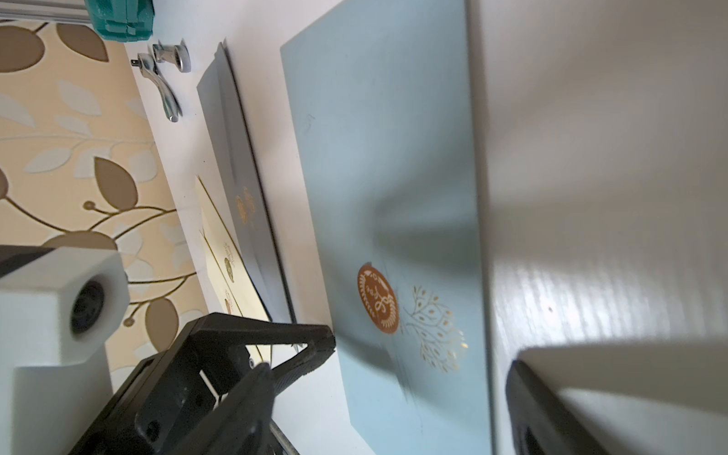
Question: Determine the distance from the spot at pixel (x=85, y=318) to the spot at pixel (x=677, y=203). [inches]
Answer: 7.3 inches

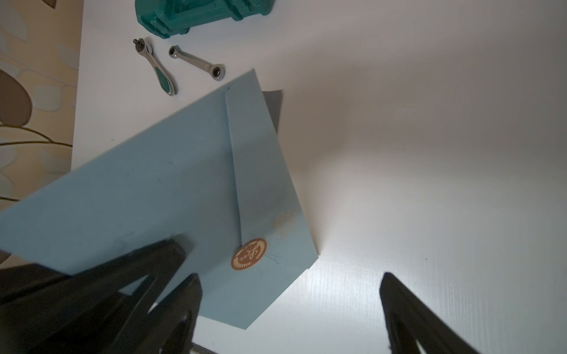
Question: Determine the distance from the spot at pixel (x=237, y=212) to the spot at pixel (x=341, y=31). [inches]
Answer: 10.1 inches

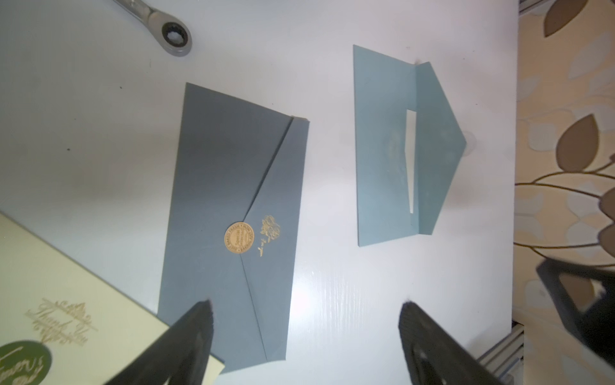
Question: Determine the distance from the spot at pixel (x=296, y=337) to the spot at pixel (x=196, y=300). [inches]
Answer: 4.2 inches

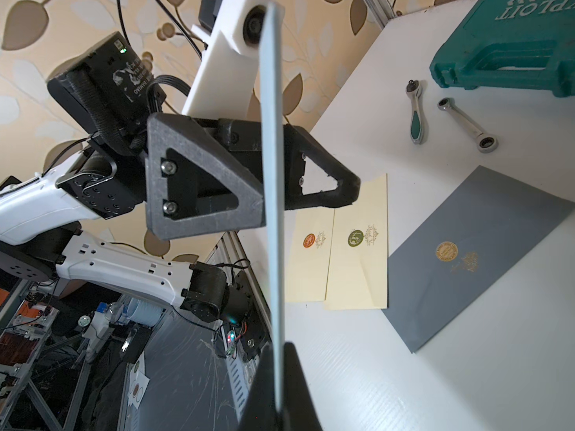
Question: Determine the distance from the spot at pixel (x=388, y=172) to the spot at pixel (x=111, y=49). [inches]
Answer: 16.3 inches

